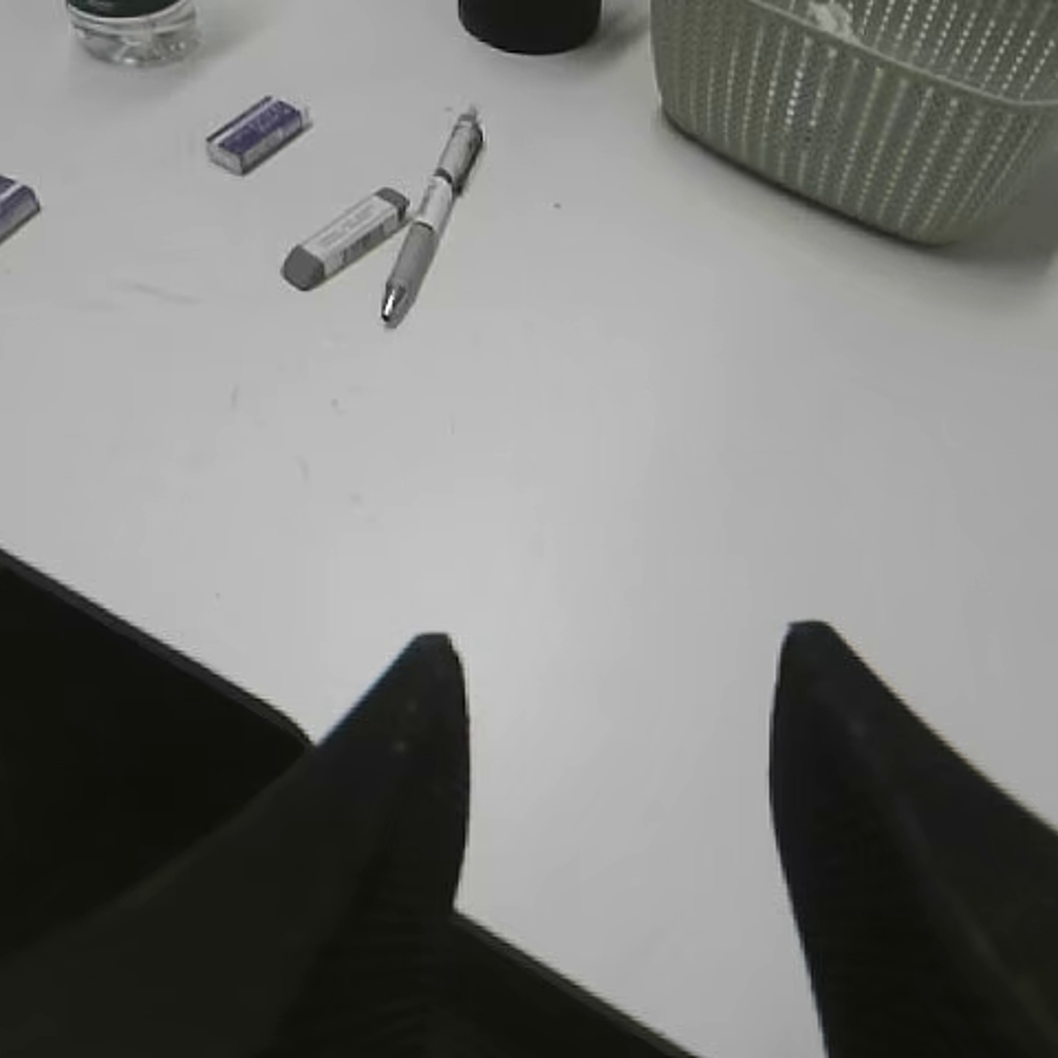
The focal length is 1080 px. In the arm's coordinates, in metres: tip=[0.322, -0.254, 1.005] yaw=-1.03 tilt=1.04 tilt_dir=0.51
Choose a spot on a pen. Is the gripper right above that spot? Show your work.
Pen: at (433, 214)
Spot straight below the gripper: (574, 1041)
Offset right in the image: about -0.067 m
Offset up in the image: about 0.329 m
Image right, in the arm's axes = (cos(yaw), sin(yaw)) = (cos(-1.03), sin(-1.03)) = (0.515, -0.857)
Image up, in the arm's axes = (-sin(yaw), cos(yaw)) = (0.857, 0.515)
Move = offset right * image right + offset up * image up = -0.067 * (0.515, -0.857) + 0.329 * (0.857, 0.515) = (0.247, 0.227) m
Goal = tip + move = (0.322, -0.254) + (0.247, 0.227) = (0.569, -0.027) m
Distance to move = sqrt(0.247^2 + 0.227^2) = 0.335 m
Lined up (within 0.02 m)? 0.335 >= 0.02, so no
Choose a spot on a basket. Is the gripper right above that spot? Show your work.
Basket: at (900, 111)
Spot straight below the gripper: (574, 1041)
Offset right in the image: about 0.129 m
Offset up in the image: about 0.338 m
Image right, in the arm's axes = (cos(yaw), sin(yaw)) = (cos(-1.03), sin(-1.03)) = (0.515, -0.857)
Image up, in the arm's axes = (-sin(yaw), cos(yaw)) = (0.857, 0.515)
Move = offset right * image right + offset up * image up = 0.129 * (0.515, -0.857) + 0.338 * (0.857, 0.515) = (0.356, 0.064) m
Goal = tip + move = (0.322, -0.254) + (0.356, 0.064) = (0.678, -0.190) m
Distance to move = sqrt(0.356^2 + 0.064^2) = 0.362 m
Lined up (within 0.02 m)? 0.362 >= 0.02, so no
